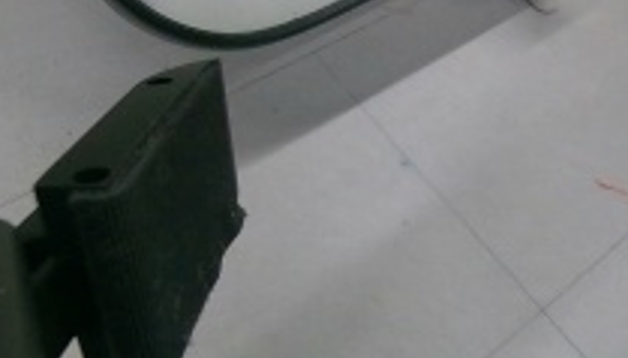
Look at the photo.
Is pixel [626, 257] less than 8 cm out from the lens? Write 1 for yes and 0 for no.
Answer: 0
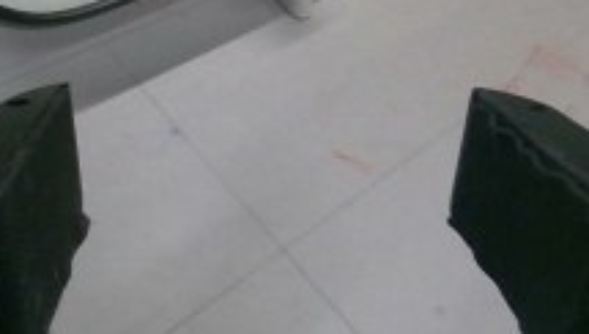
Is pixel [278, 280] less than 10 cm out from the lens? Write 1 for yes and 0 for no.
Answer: 0
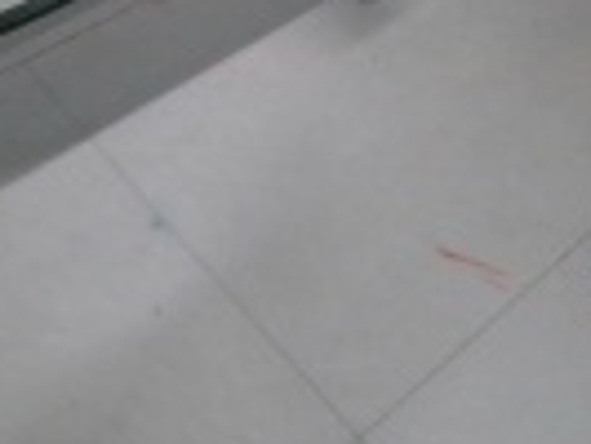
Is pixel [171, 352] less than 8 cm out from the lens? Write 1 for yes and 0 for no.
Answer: 0
